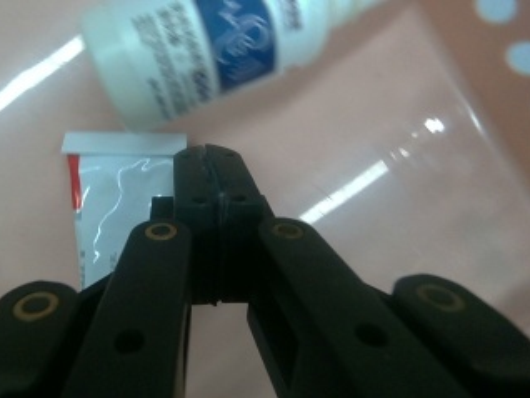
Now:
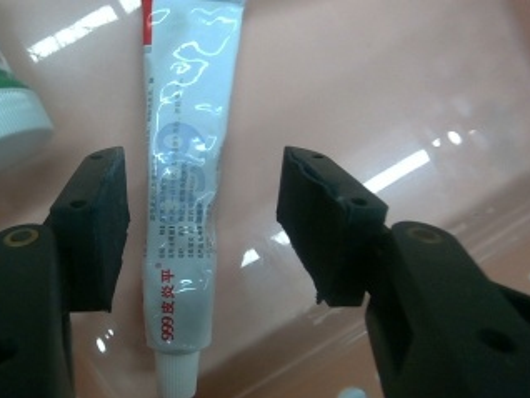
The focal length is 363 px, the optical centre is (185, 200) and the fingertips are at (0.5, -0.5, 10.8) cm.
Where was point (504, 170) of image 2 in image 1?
[499, 283]
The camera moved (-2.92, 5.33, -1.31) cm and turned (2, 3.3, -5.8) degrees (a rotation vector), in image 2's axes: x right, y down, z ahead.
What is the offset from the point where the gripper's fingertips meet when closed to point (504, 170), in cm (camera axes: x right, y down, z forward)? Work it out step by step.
Match in image 1: (499, 283)
Lens distortion: small
Without the rotation = (499, 283) rotated by (-2, -3.3, 5.8) degrees = (457, 322)
Shift in y = 322 − 170 = 152 px
Pixels from centre = 322 − 200 = 122 px
Depth = (focal length × move down − pixels from centre × move ahead) / shift = (363 × 5.33 − 122 × (-1.31)) / 152 = (1934.79 − (-159.82)) / 152 = 2094.61 / 152 = 13.8 cm
Right of the camera ≈ 12.3 cm
Down from the camera ≈ -1.1 cm
From the fingertips = (right, down, depth) − fingertips = (12.3, -1.1, 13.8) − (0.5, -0.5, 10.8) = (11.8, -0.6, 3.0) cm
Between the fingers? no
